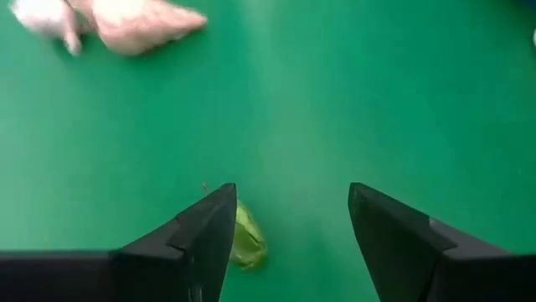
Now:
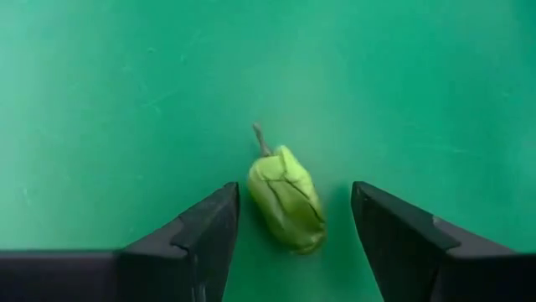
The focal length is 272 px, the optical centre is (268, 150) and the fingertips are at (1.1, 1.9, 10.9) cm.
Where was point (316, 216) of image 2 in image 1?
[254, 239]
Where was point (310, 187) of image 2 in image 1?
[245, 218]
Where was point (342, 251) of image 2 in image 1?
[284, 263]
